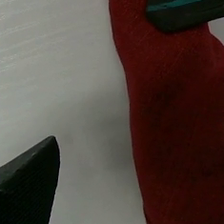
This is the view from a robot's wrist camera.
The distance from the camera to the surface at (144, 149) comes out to 15.7 centimetres.
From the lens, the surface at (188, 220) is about 15.7 centimetres away.
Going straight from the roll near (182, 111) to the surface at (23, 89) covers 7.0 centimetres.
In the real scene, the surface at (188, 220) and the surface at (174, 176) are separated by 2.0 centimetres, point to point.
